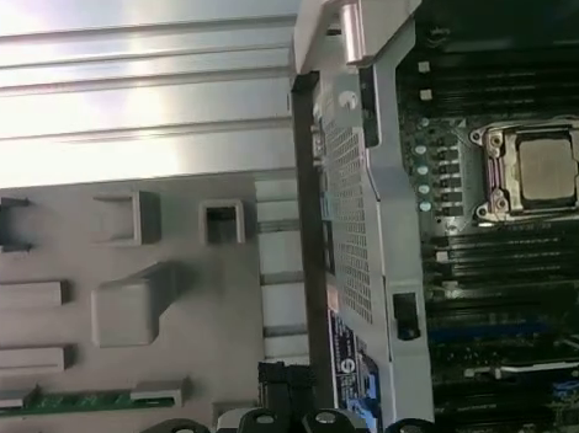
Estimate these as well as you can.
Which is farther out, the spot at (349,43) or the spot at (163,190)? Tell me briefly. Probably the spot at (163,190).
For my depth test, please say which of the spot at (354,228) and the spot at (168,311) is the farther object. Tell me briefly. The spot at (168,311).
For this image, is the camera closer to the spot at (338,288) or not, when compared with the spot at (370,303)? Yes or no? No.
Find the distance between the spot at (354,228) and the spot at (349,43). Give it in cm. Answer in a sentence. My estimate is 9.4 cm.
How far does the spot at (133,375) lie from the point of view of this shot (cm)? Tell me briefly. Approximately 35.6 cm.
